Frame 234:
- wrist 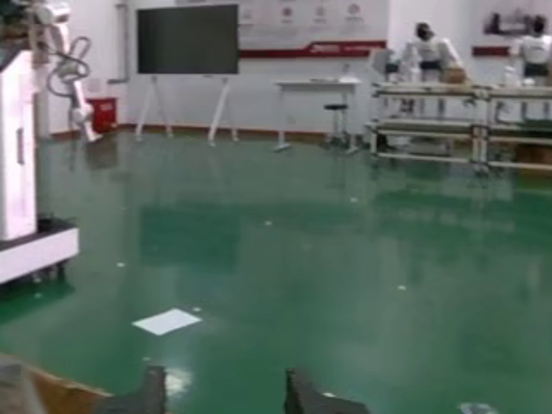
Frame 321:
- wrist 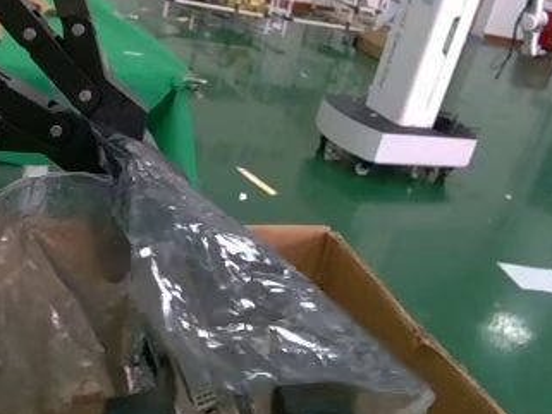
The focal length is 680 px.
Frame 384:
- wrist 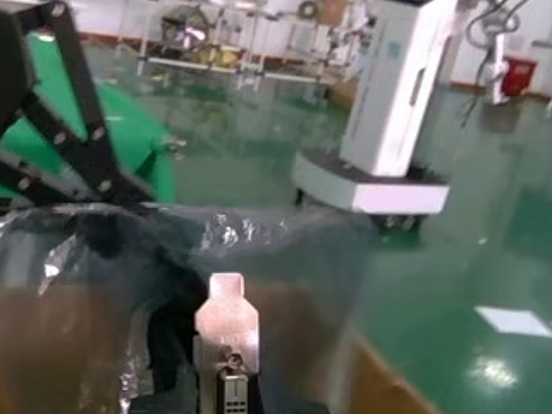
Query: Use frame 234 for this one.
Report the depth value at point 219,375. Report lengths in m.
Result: 2.48
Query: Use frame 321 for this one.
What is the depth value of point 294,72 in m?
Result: 4.67
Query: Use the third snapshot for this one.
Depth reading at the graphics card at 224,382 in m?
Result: 0.15
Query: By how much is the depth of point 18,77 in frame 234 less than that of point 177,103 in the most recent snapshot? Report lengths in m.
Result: 1.78
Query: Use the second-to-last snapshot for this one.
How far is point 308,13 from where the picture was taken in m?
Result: 6.31
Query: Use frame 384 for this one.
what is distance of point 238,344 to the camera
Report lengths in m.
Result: 0.15
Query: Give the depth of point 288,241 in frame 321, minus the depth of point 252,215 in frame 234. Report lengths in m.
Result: -4.12
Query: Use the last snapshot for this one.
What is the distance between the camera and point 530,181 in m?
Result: 4.76
